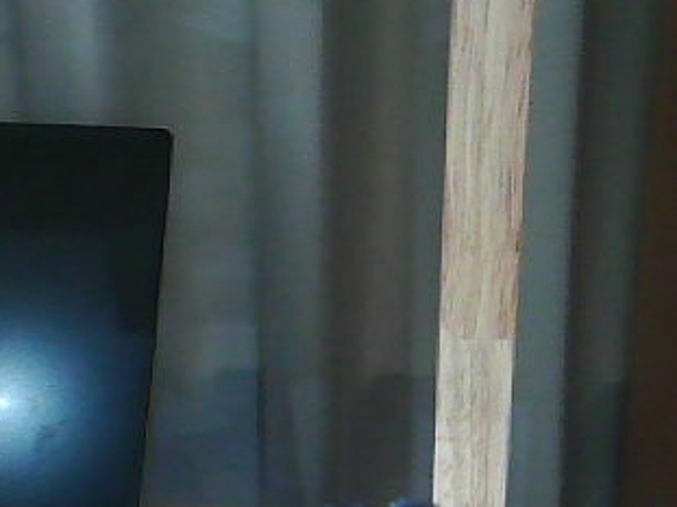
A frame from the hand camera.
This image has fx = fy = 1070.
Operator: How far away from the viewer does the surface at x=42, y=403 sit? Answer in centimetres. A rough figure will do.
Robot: 55 cm
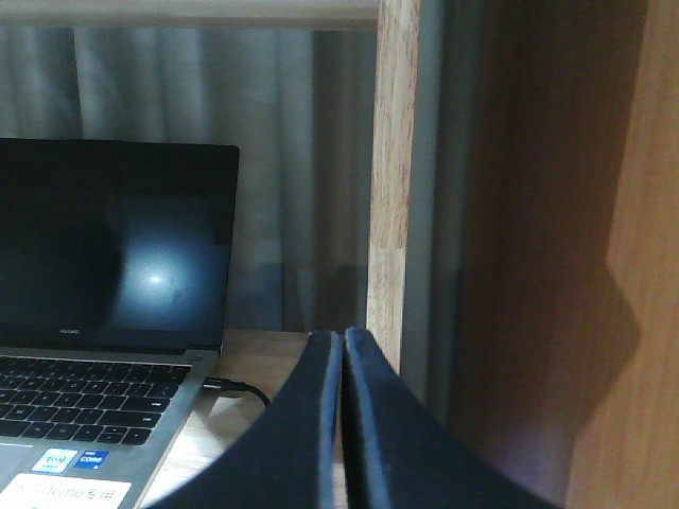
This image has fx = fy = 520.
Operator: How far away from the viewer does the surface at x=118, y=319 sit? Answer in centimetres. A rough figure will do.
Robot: 54 cm
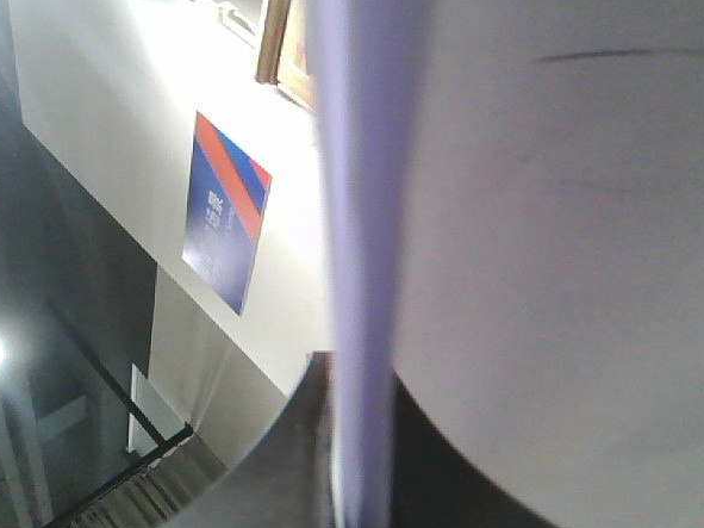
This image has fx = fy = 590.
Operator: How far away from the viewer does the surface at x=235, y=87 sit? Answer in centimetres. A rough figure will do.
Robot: 148 cm
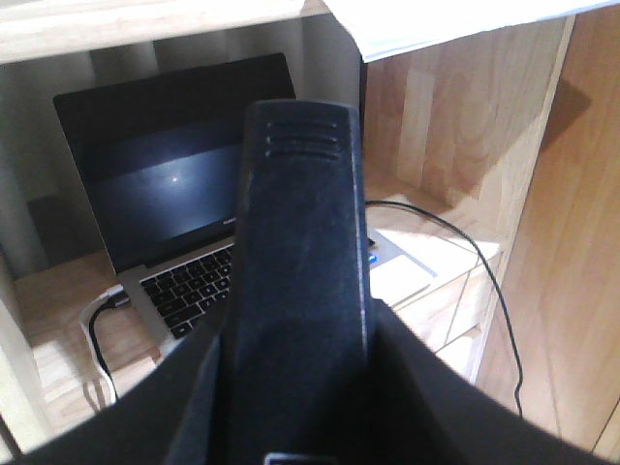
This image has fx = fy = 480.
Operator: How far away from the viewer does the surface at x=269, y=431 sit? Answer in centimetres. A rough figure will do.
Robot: 9 cm
